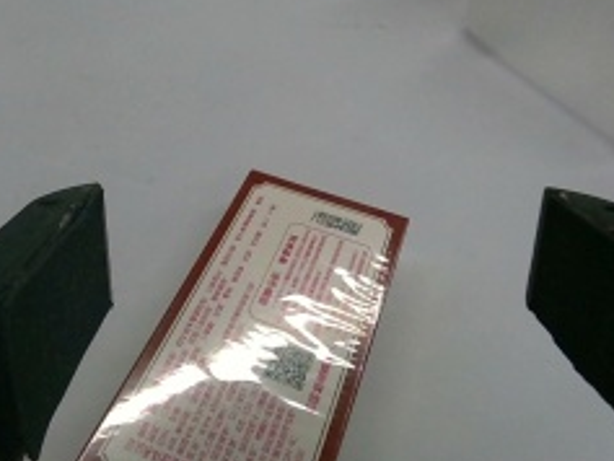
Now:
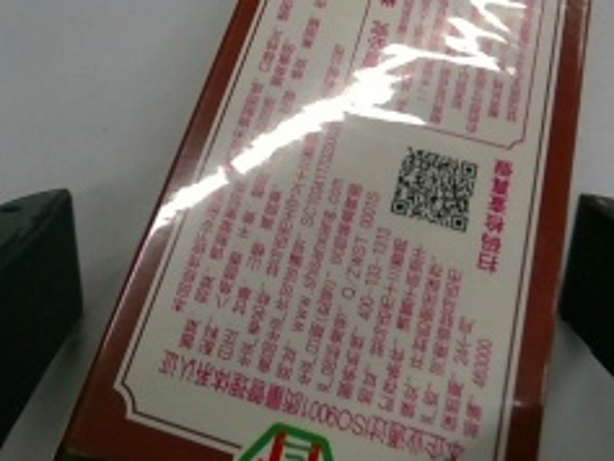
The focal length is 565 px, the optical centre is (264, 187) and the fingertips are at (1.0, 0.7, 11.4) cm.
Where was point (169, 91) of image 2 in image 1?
[156, 295]
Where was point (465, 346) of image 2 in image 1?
[290, 452]
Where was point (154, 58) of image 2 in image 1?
[150, 274]
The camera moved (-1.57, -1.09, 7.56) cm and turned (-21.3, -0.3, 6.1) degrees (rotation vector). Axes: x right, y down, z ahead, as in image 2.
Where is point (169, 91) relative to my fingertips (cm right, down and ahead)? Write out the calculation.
Match in image 1: (156, 295)
Lens distortion: small
Without the rotation = (156, 295) rotated by (21.3, 0.3, -6.1) degrees = (160, 94)
Shift in x = 160 - 169 = -9 px, too small to triangulate
Estimated depth ~ 12.1 cm
Right of the camera = (x - centre x) * depth / focal length = (169 - 264) * 12.1 / 565 = -2.0 cm
Down from the camera = (y - centre y) * depth / focal length = (91 - 187) * 12.1 / 565 = -2.1 cm
Offset = (right, down, depth) - fingertips = (-2.0, -2.1, 12.1) - (1.0, 0.7, 11.4) = (-3.0, -2.8, 0.7) cm
If I closed now, would that point be between the fingertips? no
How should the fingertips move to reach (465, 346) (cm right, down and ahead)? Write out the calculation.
Match in image 1: (290, 452)
Lens distortion: small
Without the rotation = (290, 452) rotated by (21.3, 0.3, -6.1) degrees = (305, 221)
Shift in x = 305 - 465 = -160 px
Pixels from centre = 305 - 264 = 41 px
Depth = (focal length * move right - pixels from centre * move ahead) / shift = (565 * (-1.57) - 41 * 7.56) / (-160) = (-887.05 - 309.96) / (-160) = -1197.01 / (-160) = 7.5 cm
Right of the camera = (x - centre x) * depth / focal length = (465 - 264) * 7.5 / 565 = 2.7 cm
Down from the camera = (y - centre y) * depth / focal length = (346 - 187) * 7.5 / 565 = 2.1 cm
Offset = (right, down, depth) - fingertips = (2.7, 2.1, 7.5) - (1.0, 0.7, 11.4) = (1.7, 1.4, -3.9) cm
If I closed now, would that point be between the fingertips? maybe
